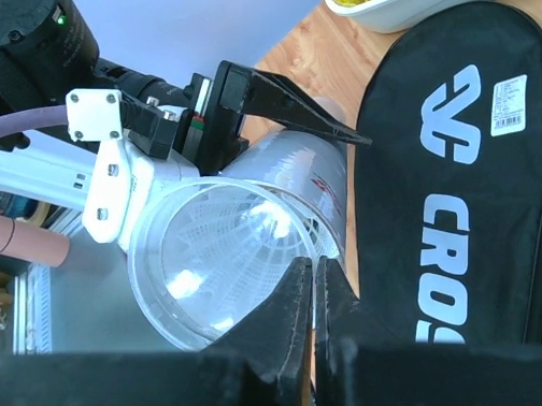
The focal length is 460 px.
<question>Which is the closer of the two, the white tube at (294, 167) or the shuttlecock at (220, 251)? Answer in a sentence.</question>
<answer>Weighing the white tube at (294, 167) against the shuttlecock at (220, 251) for camera distance, the nearer is the shuttlecock.</answer>
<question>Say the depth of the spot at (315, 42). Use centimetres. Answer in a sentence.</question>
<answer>In this image, the depth of the spot at (315, 42) is roughly 68.0 centimetres.</answer>
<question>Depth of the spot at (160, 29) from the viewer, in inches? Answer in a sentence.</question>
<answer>The range from the camera to the spot at (160, 29) is 28.9 inches.</answer>
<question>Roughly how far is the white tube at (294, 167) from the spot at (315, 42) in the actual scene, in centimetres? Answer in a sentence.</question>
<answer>The vector from the white tube at (294, 167) to the spot at (315, 42) has a length of 51.3 centimetres.</answer>
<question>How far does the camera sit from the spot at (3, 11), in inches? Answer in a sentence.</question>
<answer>The spot at (3, 11) is at a depth of 8.2 inches.</answer>
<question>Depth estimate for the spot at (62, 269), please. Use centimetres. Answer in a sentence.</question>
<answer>Along the camera's viewing axis, the spot at (62, 269) is 91.7 centimetres out.</answer>
